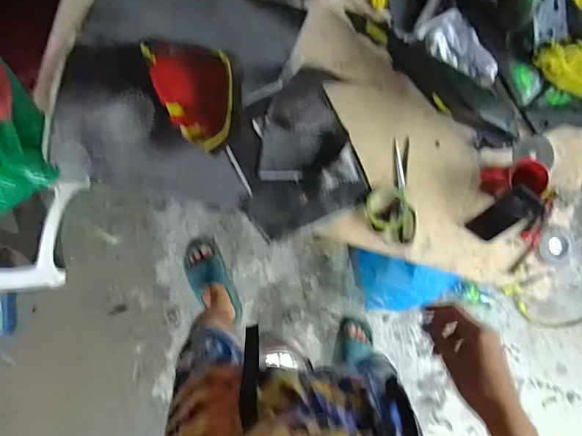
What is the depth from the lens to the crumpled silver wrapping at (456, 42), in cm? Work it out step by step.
Edge pixels: (432, 18), (489, 86)
Real size across the line of sight ≈ 19.7 cm
Size in pixels = √((489 - 432)² + (86 - 18)²) = 89 px
Focal length ≈ 430 px
Depth = focal length · real size / size in pixels = 430 · 19.7 / 89 = 95.2 cm
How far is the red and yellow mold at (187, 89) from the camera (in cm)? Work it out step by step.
Edge pixels: (171, 42), (209, 152)
Real size across the line of sight ≈ 23.8 cm
Size in pixels = √((209 - 171)² + (152 - 42)²) = 116 px
Depth = focal length · real size / size in pixels = 430 · 23.8 / 116 = 88.2 cm
